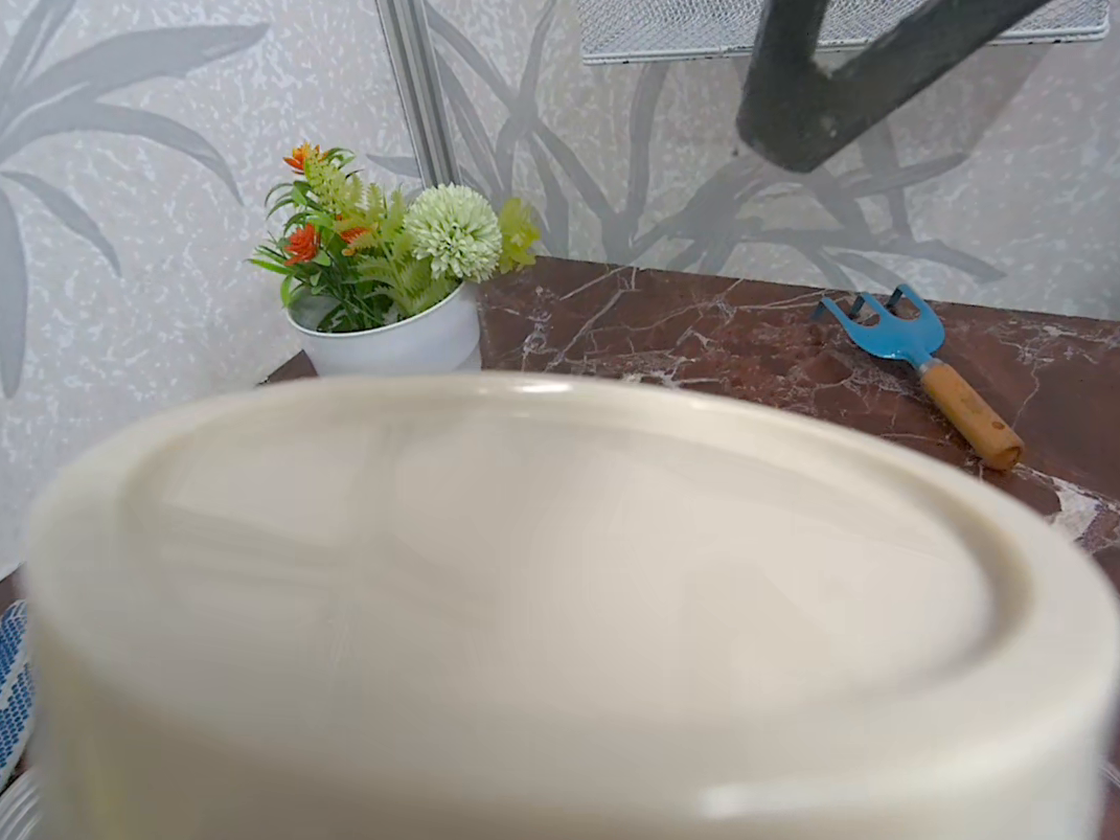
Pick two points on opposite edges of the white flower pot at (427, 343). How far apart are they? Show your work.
Real size ≈ 11.6 cm
Edges: (301, 342), (479, 325)
Size in pixels = √((479 - 301)² + (342 - 325)²) = 179 px
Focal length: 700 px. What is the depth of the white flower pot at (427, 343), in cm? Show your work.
Depth = focal length · real size / size in pixels = 700 · 11.6 / 179 = 45.4 cm
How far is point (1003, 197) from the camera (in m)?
0.572
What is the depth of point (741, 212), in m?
0.689
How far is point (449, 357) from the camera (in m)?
0.474
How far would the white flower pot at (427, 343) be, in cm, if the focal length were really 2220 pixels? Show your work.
Depth = focal length · real size / size in pixels = 2220 · 11.6 / 179 = 143.9 cm
